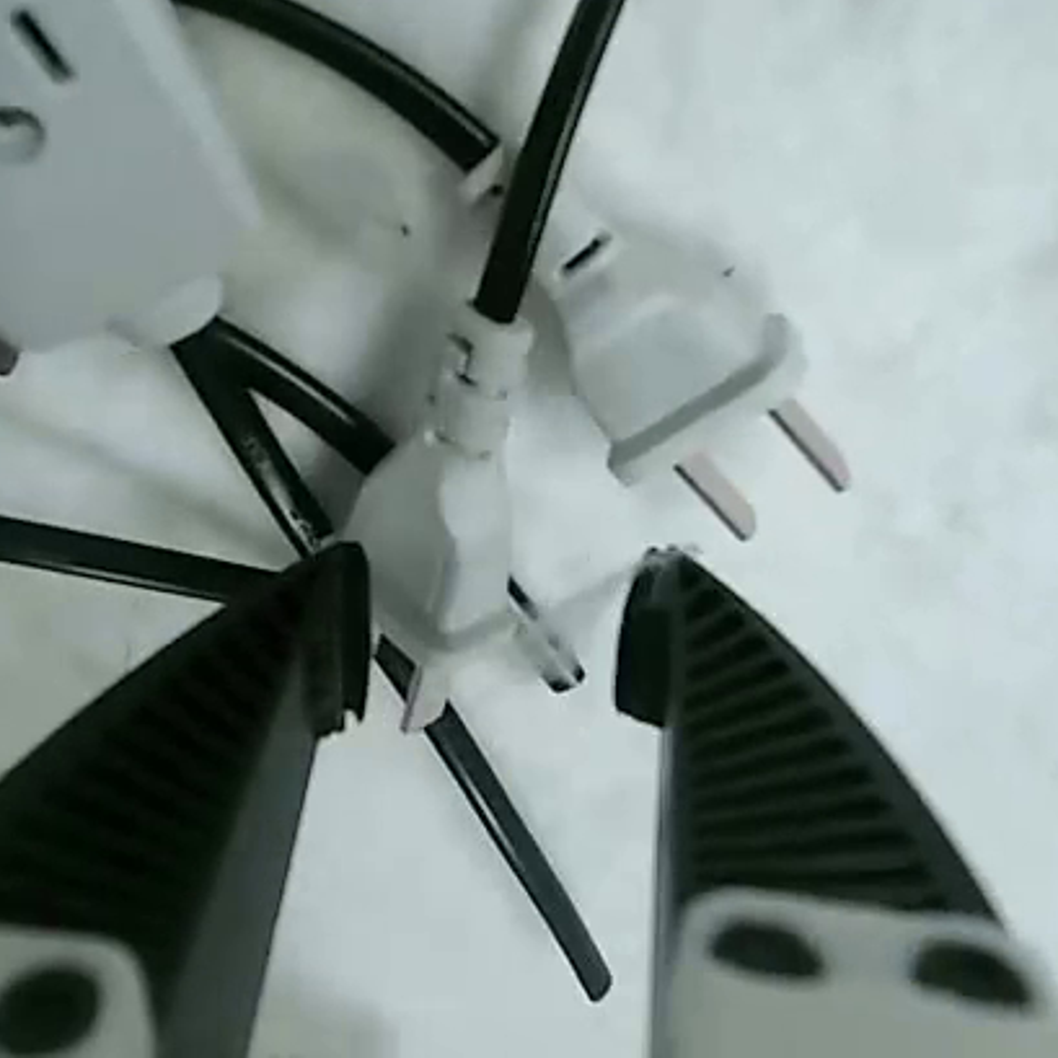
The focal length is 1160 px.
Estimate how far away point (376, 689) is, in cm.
16.0
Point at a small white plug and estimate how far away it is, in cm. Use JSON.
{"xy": [433, 513], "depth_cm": 12.1}
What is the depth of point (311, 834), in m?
0.176
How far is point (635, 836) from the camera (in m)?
0.174
